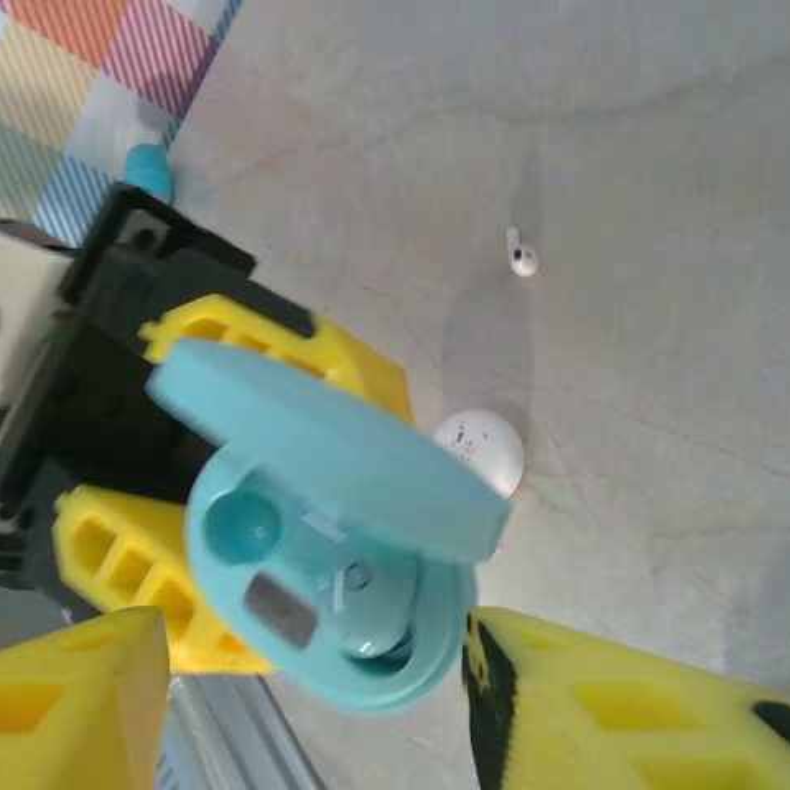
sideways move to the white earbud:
106 mm right.
